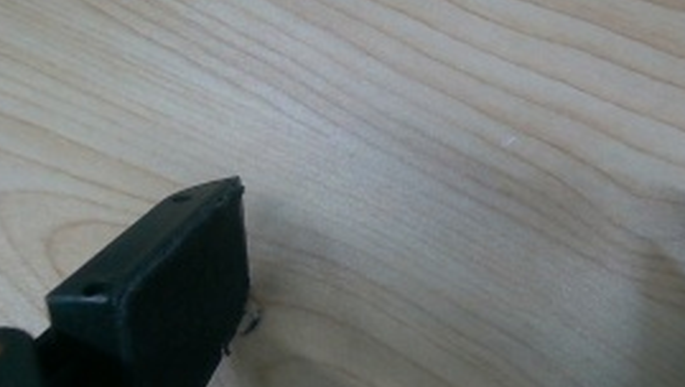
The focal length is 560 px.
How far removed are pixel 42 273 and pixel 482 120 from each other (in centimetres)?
9.1

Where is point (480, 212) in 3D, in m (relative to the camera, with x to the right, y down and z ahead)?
(0.027, 0.004, 0.106)

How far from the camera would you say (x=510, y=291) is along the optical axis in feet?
0.32

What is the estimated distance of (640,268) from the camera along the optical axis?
0.10 metres

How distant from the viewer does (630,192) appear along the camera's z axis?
0.10 m

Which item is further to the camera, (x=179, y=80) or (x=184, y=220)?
(x=179, y=80)

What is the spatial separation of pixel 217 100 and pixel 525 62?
69 mm

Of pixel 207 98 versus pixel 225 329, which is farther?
pixel 207 98

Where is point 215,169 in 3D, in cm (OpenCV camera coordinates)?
(-2.6, -0.5, 11.8)

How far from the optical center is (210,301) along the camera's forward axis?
0.265ft

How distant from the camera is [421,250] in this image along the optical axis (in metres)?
0.10

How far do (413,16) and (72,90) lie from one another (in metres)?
0.08

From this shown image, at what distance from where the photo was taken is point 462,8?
130mm

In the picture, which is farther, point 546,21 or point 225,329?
point 546,21

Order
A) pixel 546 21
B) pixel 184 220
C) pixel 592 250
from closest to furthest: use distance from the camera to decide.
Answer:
pixel 184 220
pixel 592 250
pixel 546 21

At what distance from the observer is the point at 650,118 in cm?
11.0

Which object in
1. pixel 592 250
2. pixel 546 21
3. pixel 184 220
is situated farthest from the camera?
pixel 546 21

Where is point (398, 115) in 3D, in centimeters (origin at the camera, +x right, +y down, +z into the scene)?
(1.2, -1.7, 11.8)

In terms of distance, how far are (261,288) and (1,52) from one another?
3.49 inches

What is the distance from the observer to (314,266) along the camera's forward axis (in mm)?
106

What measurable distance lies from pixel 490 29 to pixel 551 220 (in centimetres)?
5.0

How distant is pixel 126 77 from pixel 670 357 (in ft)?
0.41

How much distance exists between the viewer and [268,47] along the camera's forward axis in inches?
5.16
